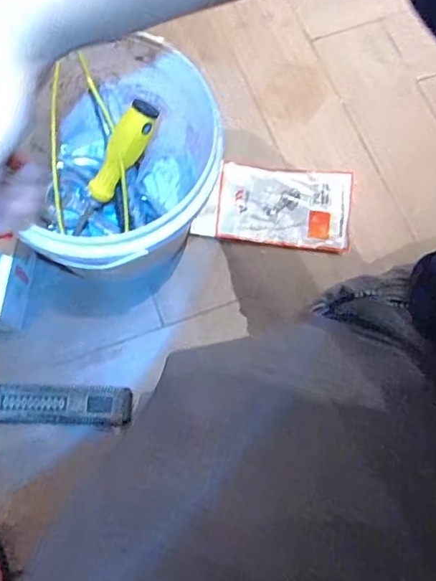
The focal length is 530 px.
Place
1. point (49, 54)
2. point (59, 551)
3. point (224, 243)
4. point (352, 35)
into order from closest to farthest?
point (49, 54) → point (59, 551) → point (224, 243) → point (352, 35)

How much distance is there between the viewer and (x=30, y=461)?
556 millimetres

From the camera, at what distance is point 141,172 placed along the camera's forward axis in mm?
570

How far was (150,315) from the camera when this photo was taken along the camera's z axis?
604mm

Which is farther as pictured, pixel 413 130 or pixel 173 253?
pixel 413 130

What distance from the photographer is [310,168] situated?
654mm

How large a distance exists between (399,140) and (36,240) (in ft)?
1.575

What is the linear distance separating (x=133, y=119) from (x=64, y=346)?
0.860 feet

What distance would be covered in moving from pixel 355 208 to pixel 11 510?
512mm

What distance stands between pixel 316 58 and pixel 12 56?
1.716 ft

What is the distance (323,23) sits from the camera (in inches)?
27.72

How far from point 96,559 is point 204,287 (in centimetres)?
30.3

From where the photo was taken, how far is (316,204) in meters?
0.639

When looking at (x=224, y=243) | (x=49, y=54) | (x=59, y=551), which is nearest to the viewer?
(x=49, y=54)

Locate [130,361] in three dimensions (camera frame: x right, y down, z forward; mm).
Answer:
(-99, 77, 595)

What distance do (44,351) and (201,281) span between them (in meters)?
0.193

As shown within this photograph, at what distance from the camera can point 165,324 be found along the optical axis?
0.604 meters

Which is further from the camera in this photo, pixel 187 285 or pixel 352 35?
pixel 352 35

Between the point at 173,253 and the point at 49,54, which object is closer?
the point at 49,54

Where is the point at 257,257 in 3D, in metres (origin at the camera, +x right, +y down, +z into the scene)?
(0.046, -0.042, 0.632)

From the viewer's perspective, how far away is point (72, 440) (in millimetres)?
563

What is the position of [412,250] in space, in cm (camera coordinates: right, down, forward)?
(22.9, -5.0, 64.9)

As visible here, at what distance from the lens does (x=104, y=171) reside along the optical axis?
52.3 centimetres
